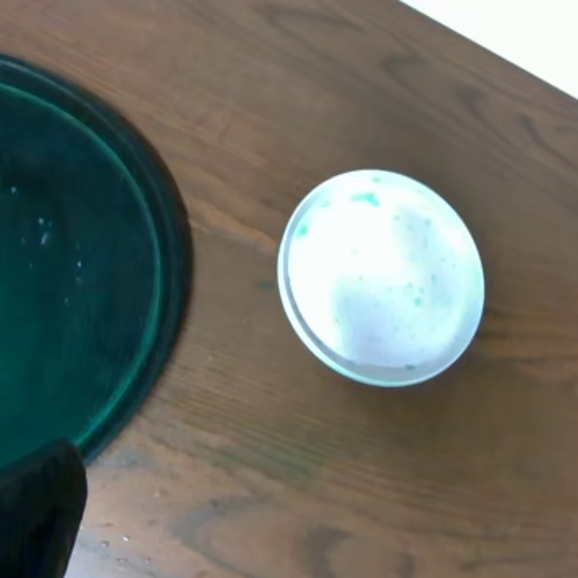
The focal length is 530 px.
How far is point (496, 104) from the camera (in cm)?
58.0
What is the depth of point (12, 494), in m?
0.074
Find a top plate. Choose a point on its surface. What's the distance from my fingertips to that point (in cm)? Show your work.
Where the fingertips would meet: at (332, 482), depth ≈ 9.5 cm
Top plate: at (384, 277), depth ≈ 46.2 cm
Ahead = object depth - fingertip depth = 46.2 - 9.5 = 36.7 cm
Right of the fingertips ≈ 4.5 cm
Down from the fingertips ≈ -4.5 cm
Total distance = √(ahead² + right² + down²) = √(36.7² + 4.5² + (-4.5)²) = 37.2 cm
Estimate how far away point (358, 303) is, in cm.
44.8
